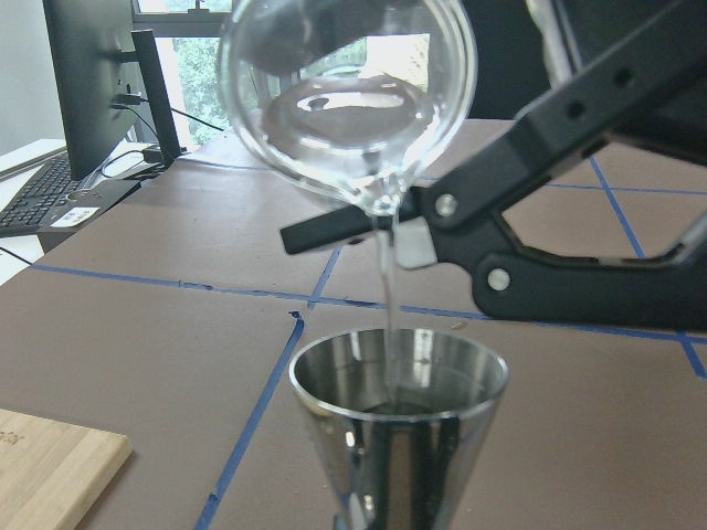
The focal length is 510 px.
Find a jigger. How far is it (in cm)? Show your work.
Position in the image: (396, 447)
Endpoints: (308, 429), (487, 429)
Size in pixels = 487 − 308 = 179 px
Actual size ≈ 6.3 cm
Distance = focal length × actual size ÷ size in pixels = 510 × 6.3 ÷ 179 = 17.9 cm
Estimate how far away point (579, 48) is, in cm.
13.8
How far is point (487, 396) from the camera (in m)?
0.19
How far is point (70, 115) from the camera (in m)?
0.81
